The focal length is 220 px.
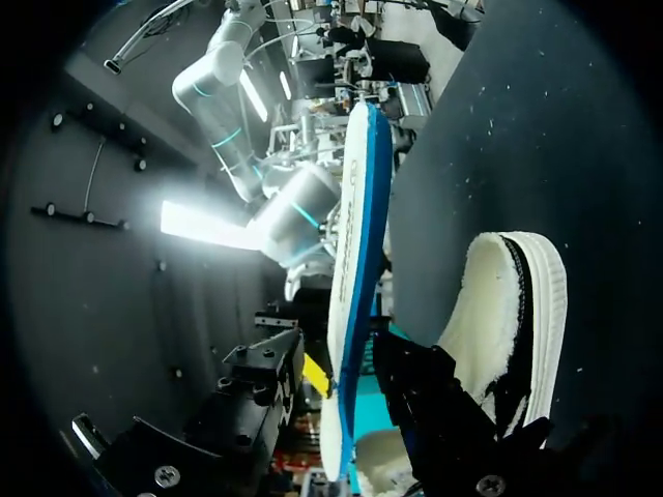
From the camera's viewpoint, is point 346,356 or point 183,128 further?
point 183,128

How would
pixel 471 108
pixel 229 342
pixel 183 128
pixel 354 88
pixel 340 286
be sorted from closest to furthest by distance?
pixel 340 286, pixel 471 108, pixel 354 88, pixel 183 128, pixel 229 342

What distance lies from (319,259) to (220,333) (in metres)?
3.57

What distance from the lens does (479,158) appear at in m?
0.17

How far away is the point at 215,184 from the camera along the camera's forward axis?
9.331ft

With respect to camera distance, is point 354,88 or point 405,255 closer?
point 405,255

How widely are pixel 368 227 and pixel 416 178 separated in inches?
14.36

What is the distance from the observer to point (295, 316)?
8.00 inches

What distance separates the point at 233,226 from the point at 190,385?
2.44 meters

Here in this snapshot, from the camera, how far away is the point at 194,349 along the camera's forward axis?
2433 millimetres

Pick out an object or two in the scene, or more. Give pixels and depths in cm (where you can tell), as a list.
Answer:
- shoe (509, 321): 8.8 cm
- insole (351, 238)

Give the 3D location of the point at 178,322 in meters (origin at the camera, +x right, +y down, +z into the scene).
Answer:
(-2.079, 0.900, 2.220)

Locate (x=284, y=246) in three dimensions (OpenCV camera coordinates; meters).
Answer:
(-0.086, -0.011, 0.349)

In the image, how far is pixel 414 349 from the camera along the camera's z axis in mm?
85

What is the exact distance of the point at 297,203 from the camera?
1.090 ft

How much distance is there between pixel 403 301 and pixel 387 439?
1.432ft

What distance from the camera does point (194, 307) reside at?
8.351 feet

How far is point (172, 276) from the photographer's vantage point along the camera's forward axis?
217.9cm
